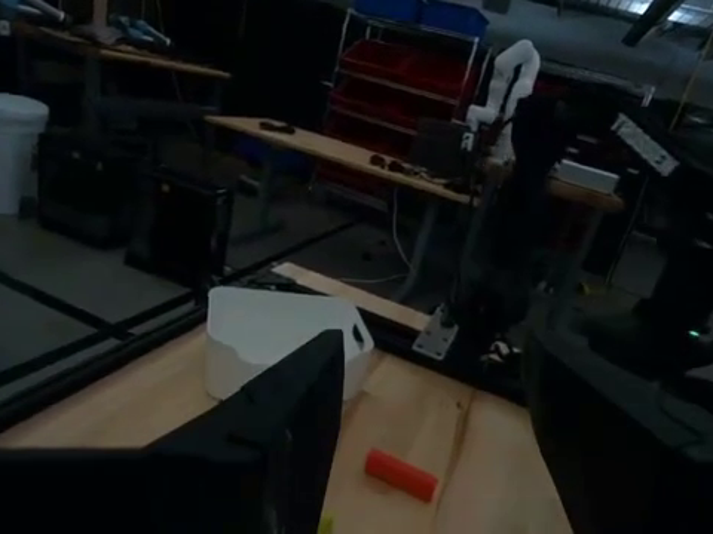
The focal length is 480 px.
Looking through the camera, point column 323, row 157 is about 282 cm away.
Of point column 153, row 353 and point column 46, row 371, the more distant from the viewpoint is point column 46, row 371.
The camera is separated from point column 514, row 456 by 58 cm.
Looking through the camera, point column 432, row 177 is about 289 cm away.
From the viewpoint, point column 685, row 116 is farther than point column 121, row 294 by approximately 172 cm.
